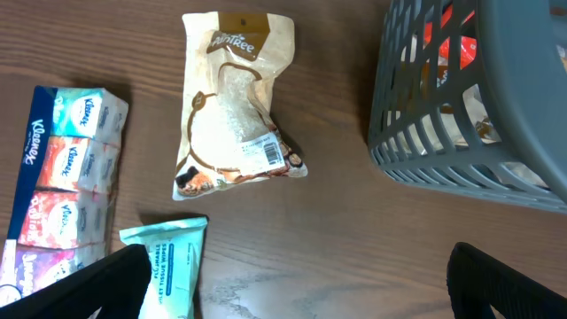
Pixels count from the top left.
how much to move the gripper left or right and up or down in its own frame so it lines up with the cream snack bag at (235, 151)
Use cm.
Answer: left by 5.5 cm / down by 6.1 cm
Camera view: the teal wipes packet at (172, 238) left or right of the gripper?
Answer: left
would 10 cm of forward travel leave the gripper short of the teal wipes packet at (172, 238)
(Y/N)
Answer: Y
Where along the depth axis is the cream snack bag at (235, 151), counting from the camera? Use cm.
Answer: 32.0 cm
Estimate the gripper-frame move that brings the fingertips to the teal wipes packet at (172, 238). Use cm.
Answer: left by 11.8 cm / down by 13.4 cm / forward by 16.2 cm
